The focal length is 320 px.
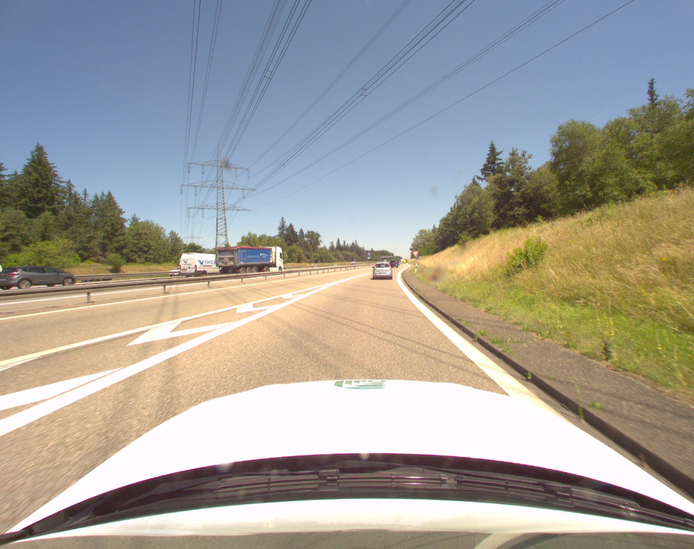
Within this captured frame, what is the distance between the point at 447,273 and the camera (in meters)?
20.6

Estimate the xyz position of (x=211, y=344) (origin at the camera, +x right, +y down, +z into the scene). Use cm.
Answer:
(-245, 125, 596)

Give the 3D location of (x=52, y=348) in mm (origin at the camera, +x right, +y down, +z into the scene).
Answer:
(-5285, 1303, 5974)

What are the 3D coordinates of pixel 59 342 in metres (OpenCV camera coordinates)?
(-5.53, 1.28, 6.40)

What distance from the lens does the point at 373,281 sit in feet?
80.9

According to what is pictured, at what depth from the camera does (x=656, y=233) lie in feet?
27.2

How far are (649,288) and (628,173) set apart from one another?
97.6ft

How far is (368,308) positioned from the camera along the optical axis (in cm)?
1059

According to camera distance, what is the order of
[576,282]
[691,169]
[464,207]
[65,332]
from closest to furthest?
[65,332]
[576,282]
[691,169]
[464,207]

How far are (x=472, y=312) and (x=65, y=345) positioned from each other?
8891 millimetres

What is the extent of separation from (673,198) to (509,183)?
2883cm

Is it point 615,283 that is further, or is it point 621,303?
point 615,283

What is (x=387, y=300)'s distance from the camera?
1246 cm

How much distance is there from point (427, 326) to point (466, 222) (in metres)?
61.2

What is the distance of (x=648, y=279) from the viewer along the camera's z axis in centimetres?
665

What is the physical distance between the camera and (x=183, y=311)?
10429 millimetres

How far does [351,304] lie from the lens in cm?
1161

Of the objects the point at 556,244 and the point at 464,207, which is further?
the point at 464,207

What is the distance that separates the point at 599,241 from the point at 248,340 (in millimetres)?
11403

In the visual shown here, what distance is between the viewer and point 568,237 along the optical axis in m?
12.4

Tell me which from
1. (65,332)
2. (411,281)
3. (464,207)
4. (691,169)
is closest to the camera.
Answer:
(65,332)

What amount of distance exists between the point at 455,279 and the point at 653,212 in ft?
28.5
